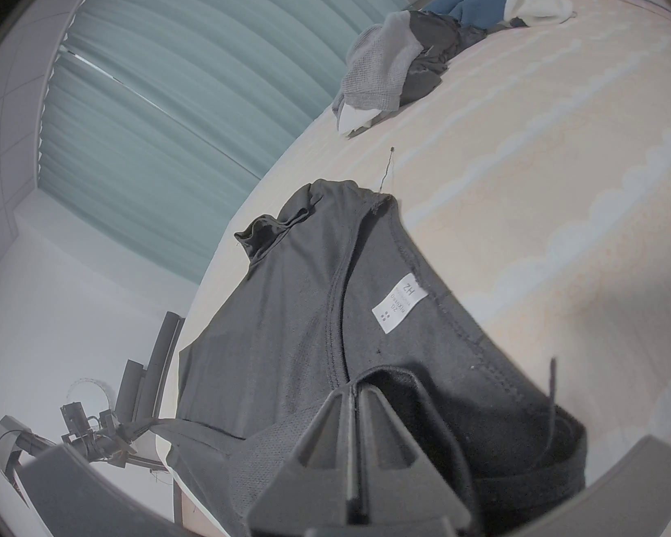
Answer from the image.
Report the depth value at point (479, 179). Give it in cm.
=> approx. 11.0 centimetres
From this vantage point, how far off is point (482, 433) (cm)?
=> approx. 5.1 centimetres
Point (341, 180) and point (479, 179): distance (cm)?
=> approx. 17.9 centimetres
